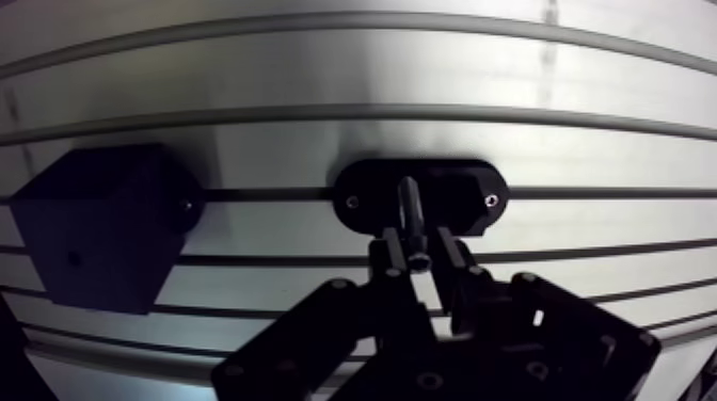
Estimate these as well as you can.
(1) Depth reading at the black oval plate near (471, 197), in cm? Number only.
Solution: 22.8
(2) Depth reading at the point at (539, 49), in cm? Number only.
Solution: 19.6
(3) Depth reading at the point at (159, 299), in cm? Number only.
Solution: 28.9
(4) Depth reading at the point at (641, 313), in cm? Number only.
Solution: 29.5
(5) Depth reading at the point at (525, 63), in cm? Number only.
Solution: 20.0
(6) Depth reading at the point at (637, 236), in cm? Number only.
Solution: 25.5
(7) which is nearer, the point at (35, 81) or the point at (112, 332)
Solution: point at (35, 81)
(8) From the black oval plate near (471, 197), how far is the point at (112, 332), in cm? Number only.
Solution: 31.5
